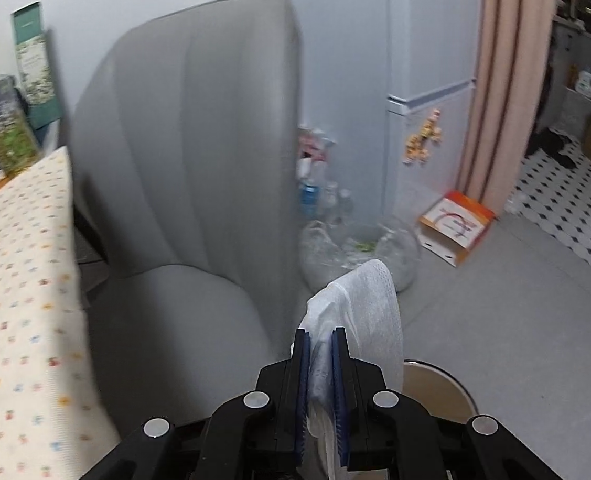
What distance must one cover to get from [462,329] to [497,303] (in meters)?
0.187

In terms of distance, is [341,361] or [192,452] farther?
[341,361]

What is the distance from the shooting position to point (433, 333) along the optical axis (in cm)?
90.1

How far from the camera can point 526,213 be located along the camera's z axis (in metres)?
1.221

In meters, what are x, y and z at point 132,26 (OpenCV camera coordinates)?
(-0.483, -0.624, 0.699)

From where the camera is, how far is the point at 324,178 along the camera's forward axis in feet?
3.412

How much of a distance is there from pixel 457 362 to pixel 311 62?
101.1cm

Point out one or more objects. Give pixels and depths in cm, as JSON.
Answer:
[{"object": "small round bin", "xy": [443, 393], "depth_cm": 43.2}, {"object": "white face mask", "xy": [370, 309], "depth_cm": 14.3}, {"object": "grey chair", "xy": [192, 157], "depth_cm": 46.7}]

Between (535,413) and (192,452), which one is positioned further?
(535,413)

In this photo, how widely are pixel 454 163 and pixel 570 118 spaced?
1806 millimetres

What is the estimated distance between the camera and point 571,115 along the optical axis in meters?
1.693

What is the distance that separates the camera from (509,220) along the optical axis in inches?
47.05

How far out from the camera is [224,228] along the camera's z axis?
494mm

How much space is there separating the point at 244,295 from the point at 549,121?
2437mm

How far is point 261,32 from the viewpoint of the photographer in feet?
0.994

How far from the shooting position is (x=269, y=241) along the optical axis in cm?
36.6

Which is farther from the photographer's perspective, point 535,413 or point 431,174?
point 431,174

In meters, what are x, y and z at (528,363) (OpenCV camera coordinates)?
(0.723, 0.378, 0.756)
